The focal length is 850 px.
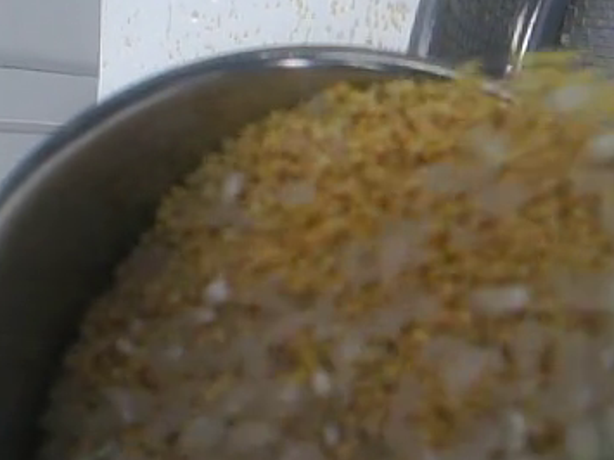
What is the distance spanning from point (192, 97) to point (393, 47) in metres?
0.209

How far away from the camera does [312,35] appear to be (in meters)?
0.334

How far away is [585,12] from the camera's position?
0.230 m

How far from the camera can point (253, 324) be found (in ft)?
0.300

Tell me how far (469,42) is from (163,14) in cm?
23.1

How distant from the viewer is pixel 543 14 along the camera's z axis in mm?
235

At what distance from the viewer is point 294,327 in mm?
90

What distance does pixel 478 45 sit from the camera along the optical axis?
0.768 feet

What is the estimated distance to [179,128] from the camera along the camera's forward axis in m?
0.104

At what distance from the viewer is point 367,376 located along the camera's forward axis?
8.5 centimetres

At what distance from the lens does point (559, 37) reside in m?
0.236

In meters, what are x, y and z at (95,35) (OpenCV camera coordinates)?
(-0.238, -0.219, 0.941)

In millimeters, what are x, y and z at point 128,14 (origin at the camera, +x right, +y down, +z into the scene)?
(-96, -116, 450)

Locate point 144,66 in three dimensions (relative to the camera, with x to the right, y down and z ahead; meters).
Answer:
(-0.085, -0.085, 0.438)

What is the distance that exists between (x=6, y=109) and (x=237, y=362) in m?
0.861
